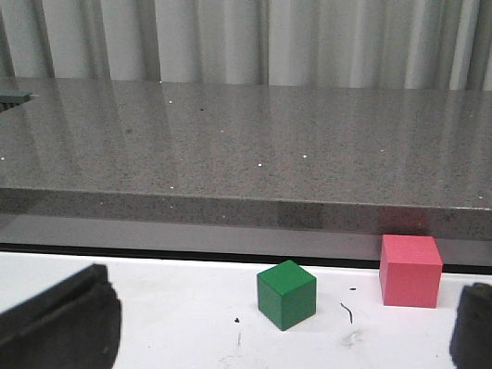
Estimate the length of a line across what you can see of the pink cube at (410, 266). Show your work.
Physical size ≈ 8.0 cm
Edge pixels: (408, 305), (412, 236)
Size in pixels = √((412 - 408)² + (305 - 236)²) = 69 px
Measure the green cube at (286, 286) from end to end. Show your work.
Physical size ≈ 7.3 cm
Edge pixels: (286, 260), (286, 328)
Size in pixels = 328 - 260 = 68 px
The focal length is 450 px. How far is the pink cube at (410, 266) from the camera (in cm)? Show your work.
Depth = focal length × physical size / size in pixels = 450 × 8.0 / 69 = 52.2 cm
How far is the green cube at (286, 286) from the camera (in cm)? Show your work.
Depth = focal length × physical size / size in pixels = 450 × 7.3 / 68 = 48.3 cm
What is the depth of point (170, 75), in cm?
115.4
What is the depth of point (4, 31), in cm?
116.6
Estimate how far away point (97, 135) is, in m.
0.768
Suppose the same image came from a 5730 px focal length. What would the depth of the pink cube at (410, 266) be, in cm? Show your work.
Depth = focal length × physical size / size in pixels = 5730 × 8.0 / 69 = 664.3 cm
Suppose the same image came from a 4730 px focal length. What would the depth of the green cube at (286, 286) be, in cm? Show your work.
Depth = focal length × physical size / size in pixels = 4730 × 7.3 / 68 = 507.8 cm
